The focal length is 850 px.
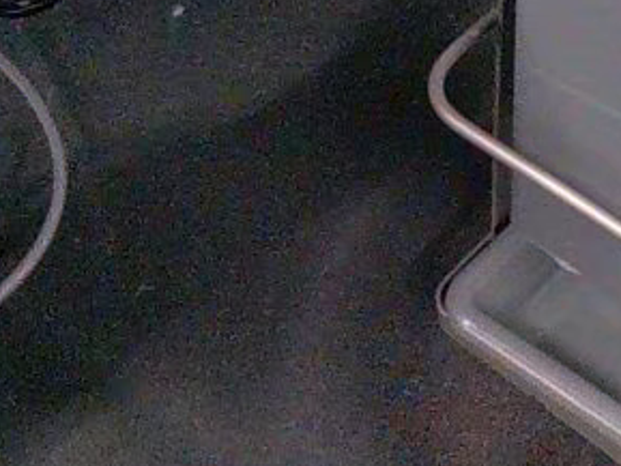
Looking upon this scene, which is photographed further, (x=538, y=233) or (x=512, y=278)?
(x=512, y=278)

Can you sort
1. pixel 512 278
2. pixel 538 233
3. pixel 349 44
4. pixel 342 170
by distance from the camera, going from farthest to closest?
1. pixel 349 44
2. pixel 342 170
3. pixel 512 278
4. pixel 538 233

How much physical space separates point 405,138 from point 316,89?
3.6 centimetres

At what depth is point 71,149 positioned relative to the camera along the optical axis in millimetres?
282

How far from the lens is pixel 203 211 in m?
0.259

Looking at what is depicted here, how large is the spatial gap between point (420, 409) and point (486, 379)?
0.019 m

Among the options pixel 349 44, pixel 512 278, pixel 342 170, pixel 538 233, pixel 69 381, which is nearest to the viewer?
pixel 538 233

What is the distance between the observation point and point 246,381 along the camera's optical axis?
8.85 inches

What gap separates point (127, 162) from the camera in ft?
0.903

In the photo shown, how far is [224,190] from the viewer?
26.3 centimetres

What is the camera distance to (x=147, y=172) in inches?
10.69

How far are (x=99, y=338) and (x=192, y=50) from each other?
110 millimetres

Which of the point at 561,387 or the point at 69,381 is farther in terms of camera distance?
the point at 69,381

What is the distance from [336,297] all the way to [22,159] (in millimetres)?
112

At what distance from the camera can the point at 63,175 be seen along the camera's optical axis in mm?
224

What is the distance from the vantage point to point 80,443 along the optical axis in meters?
0.223

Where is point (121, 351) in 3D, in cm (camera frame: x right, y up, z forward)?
(-5.0, -3.2, 23.6)

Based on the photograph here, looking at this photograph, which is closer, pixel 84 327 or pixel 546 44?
pixel 546 44

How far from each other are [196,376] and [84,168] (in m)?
0.083

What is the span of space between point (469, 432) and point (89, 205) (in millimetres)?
134

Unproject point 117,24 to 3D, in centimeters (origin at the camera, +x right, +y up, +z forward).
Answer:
(-6.4, 7.0, 31.4)

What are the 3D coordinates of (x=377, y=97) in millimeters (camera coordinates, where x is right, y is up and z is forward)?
(22, 42, 276)

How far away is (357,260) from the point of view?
0.789 feet
